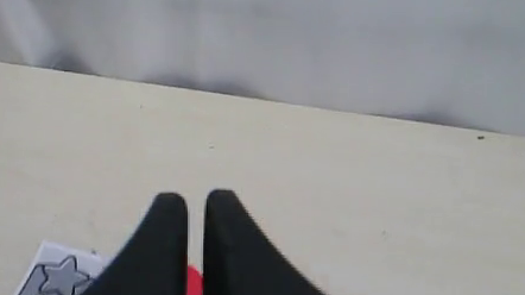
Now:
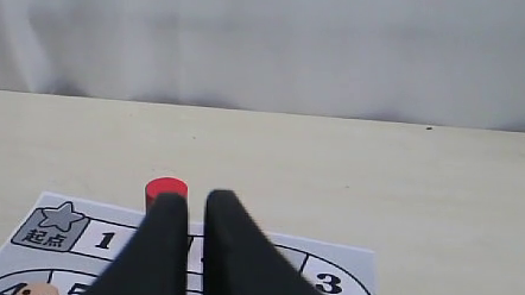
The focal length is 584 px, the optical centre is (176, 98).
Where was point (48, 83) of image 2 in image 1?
[47, 56]
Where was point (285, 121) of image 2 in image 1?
[314, 120]
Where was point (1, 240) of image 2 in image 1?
out of view
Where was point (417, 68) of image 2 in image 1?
[474, 70]
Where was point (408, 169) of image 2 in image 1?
[449, 204]
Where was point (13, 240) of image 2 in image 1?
out of view
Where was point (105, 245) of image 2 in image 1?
out of view
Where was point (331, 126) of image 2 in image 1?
[366, 129]
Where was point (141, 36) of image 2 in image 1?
[153, 14]
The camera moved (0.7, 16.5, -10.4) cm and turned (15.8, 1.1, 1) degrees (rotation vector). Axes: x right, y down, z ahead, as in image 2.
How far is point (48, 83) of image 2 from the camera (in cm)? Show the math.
Same point in image 1: (47, 56)
Lens distortion: small
Without the rotation = (47, 56) rotated by (-15.8, -1.1, -1) degrees = (33, 221)
Shift in y = 221 - 83 = 138 px
Pixels from centre = 221 - 98 = 123 px
Depth = (focal length · move down - pixels from centre · move ahead) / shift = (584 · 16.5 - 123 · (-10.4)) / 138 = (9636 - (-1279.2)) / 138 = 10915.2 / 138 = 79.1 cm
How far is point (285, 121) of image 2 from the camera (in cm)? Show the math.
Same point in image 1: (314, 120)
Lens distortion: small
Without the rotation = (314, 120) rotated by (-15.8, -1.1, -1) degrees = (311, 284)
Shift in y = 284 - 121 = 163 px
Pixels from centre = 284 - 98 = 186 px
Depth = (focal length · move down - pixels from centre · move ahead) / shift = (584 · 16.5 - 186 · (-10.4)) / 163 = (9636 - (-1934.4)) / 163 = 11570.4 / 163 = 71.0 cm
